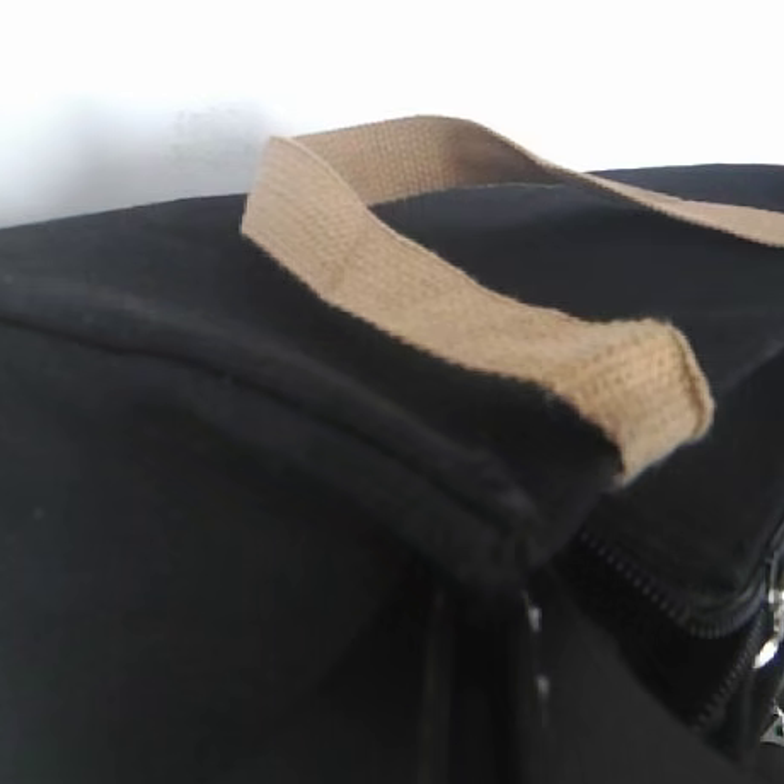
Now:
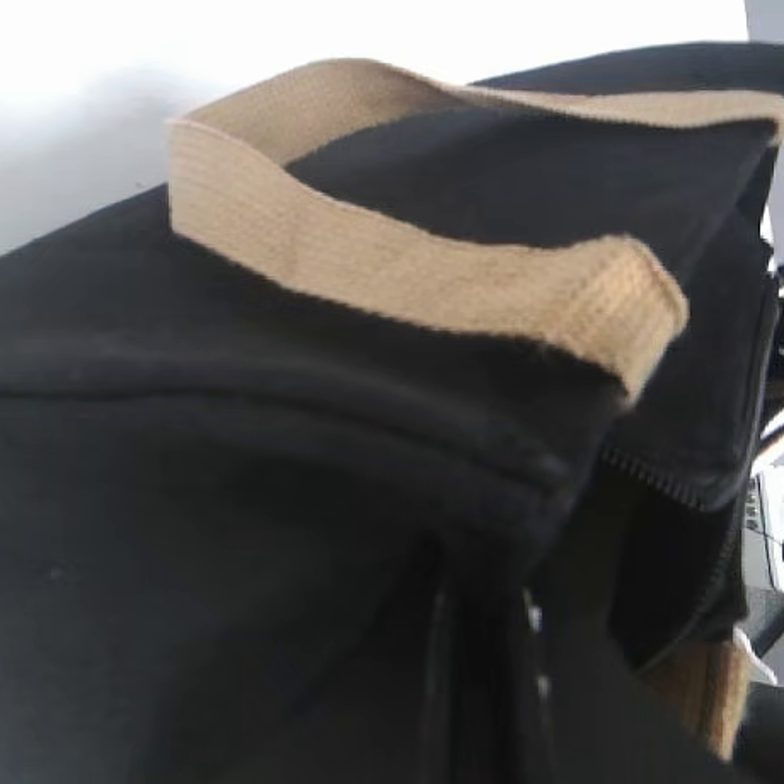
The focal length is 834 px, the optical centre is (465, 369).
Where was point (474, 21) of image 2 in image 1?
[550, 69]
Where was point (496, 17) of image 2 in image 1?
[571, 66]
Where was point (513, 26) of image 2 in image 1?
[587, 74]
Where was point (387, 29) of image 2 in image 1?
[467, 76]
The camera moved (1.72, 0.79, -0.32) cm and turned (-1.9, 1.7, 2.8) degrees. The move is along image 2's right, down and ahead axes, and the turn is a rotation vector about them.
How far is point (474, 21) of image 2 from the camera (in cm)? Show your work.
In image 1: (550, 69)
Lens distortion: small
Without the rotation = (550, 69) rotated by (1.9, -1.7, -2.8) degrees = (510, 35)
Shift in x = 510 - 474 = 36 px
Pixels from centre = 510 - 465 = 45 px
Depth = (focal length * move right - pixels from centre * move ahead) / shift = (834 * 1.72 - 45 * (-0.32)) / 36 = (1434.48 - (-14.4)) / 36 = 1448.88 / 36 = 40.2 cm
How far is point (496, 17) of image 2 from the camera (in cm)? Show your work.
In image 1: (571, 66)
Lens distortion: small
Without the rotation = (571, 66) rotated by (1.9, -1.7, -2.8) degrees = (531, 31)
Shift in x = 531 - 496 = 35 px
Pixels from centre = 531 - 465 = 66 px
Depth = (focal length * move right - pixels from centre * move ahead) / shift = (834 * 1.72 - 66 * (-0.32)) / 35 = (1434.48 - (-21.12)) / 35 = 1455.6 / 35 = 41.6 cm
